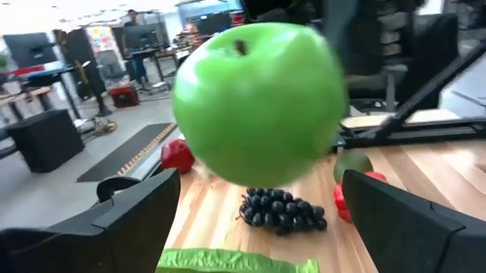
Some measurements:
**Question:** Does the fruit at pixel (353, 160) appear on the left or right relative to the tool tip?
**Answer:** I'd say right.

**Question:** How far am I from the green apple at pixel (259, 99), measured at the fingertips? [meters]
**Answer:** 0.045 meters in a straight line.

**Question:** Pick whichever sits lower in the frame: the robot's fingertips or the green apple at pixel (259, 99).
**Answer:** In the frame, the robot's fingertips appear lower than the green apple at pixel (259, 99).

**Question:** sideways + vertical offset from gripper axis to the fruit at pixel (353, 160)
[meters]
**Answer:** Go 0.171 meters to the right and 0.119 meters down.

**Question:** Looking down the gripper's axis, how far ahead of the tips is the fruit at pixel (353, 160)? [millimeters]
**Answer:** 277 millimeters.

